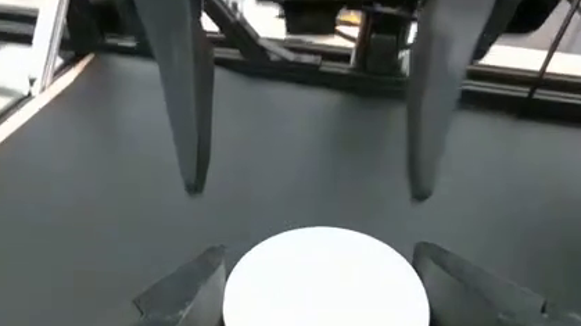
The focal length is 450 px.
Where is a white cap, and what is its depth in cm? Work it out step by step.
Location: (326, 311)
Edge pixels: (223, 319), (429, 319)
Size in pixels = 429 - 223 = 206 px
True size: about 4.2 cm
Depth = focal length * true size / size in pixels = 450 * 4.2 / 206 = 9.2 cm
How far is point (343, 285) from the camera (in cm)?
9.9
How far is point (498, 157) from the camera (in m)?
0.42
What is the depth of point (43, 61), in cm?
49.2
